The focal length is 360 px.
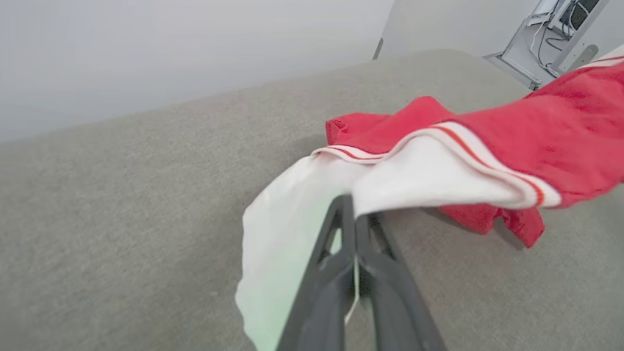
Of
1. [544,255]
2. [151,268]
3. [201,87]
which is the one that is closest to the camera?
[151,268]

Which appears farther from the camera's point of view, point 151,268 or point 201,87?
point 201,87

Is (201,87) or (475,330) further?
(201,87)

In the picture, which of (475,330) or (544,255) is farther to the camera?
(544,255)

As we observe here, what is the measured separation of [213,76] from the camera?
1.573ft

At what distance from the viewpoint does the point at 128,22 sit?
37.6 centimetres

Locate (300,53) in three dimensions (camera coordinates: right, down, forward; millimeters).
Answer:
(-17, -180, 534)

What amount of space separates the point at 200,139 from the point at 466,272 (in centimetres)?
25.7

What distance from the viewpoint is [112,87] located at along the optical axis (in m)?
0.42

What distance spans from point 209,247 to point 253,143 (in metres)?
0.11

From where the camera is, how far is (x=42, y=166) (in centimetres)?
29.7

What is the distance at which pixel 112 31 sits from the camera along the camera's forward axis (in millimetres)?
374

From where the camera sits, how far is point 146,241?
265 mm

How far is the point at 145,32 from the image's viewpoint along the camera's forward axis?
393 millimetres

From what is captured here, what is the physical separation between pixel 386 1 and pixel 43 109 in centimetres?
47.2

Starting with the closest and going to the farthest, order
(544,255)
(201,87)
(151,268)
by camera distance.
(151,268), (544,255), (201,87)

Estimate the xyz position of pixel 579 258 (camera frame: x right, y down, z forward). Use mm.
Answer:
(260, 83, 330)

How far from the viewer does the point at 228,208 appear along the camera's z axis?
0.29 metres

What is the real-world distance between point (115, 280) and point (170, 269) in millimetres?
32

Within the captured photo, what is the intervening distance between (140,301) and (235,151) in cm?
14.3

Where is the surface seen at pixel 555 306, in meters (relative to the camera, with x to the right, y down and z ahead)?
(0.205, 0.112, 0.291)

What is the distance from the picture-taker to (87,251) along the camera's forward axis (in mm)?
255

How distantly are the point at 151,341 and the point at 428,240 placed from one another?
20.9 cm
